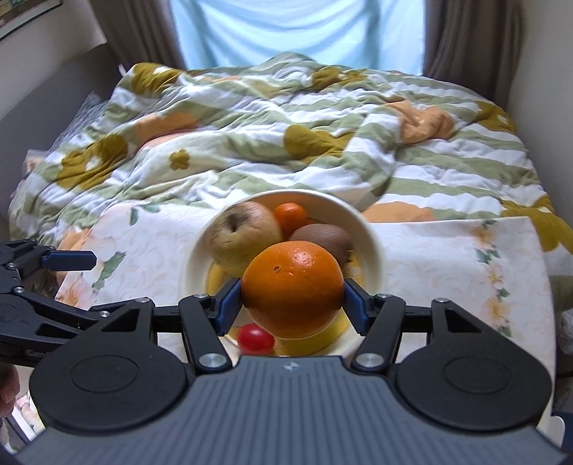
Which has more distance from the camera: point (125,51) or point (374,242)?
point (125,51)
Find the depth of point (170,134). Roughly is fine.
approx. 31 inches
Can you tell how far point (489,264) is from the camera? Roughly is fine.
approx. 9 inches
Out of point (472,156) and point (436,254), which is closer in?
point (436,254)
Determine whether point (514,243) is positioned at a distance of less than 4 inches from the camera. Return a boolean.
false
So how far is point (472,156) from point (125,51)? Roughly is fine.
approx. 68 inches
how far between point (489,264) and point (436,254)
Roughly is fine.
approx. 3 inches
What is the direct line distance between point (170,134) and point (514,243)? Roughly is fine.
approx. 36 inches
